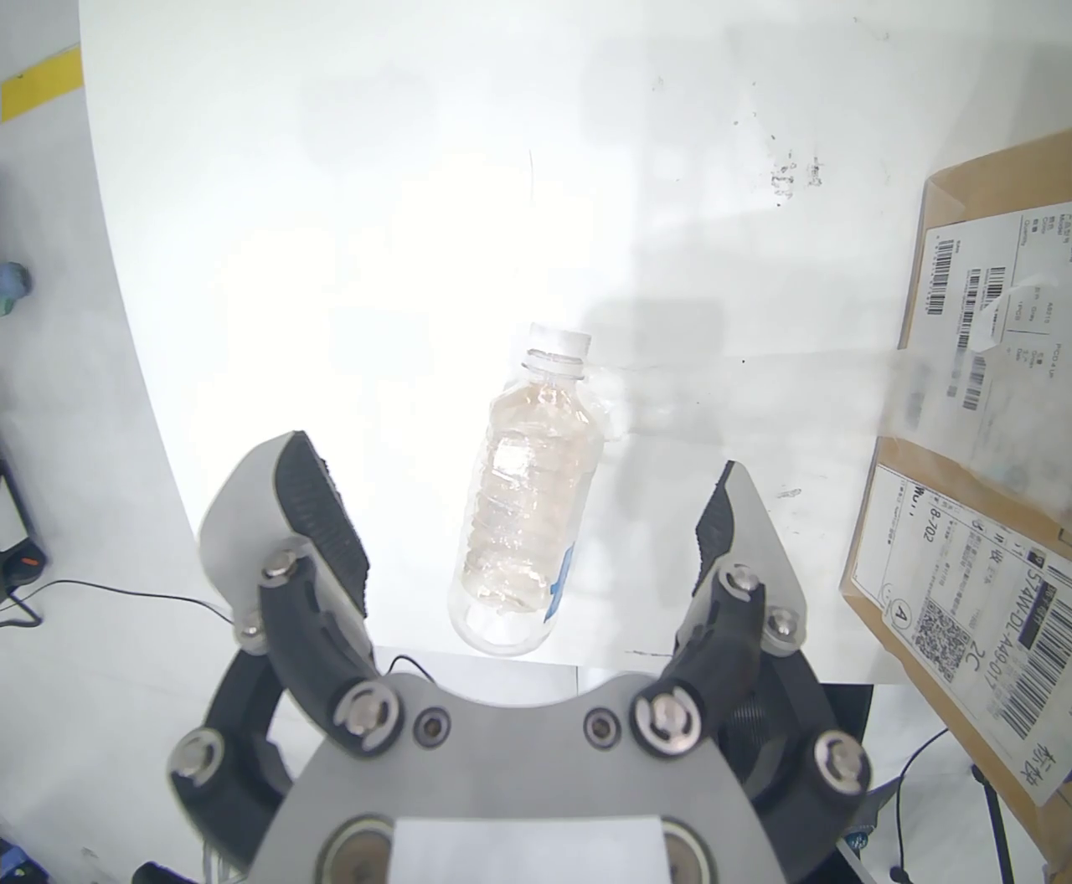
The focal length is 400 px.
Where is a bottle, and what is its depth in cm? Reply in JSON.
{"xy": [500, 603], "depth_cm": 21.6}
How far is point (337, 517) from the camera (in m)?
0.108
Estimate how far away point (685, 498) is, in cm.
24.4
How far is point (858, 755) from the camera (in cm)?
6.2
